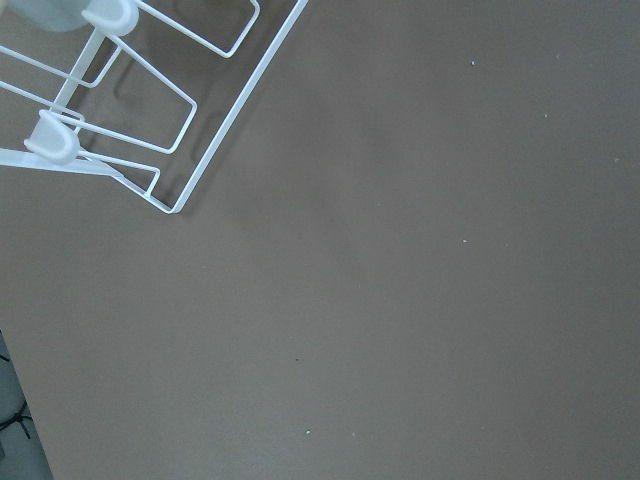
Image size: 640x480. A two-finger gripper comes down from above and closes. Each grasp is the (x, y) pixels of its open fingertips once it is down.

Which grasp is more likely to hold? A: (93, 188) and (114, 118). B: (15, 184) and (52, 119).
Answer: A

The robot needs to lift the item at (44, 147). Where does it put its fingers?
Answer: [[62, 175], [103, 110]]

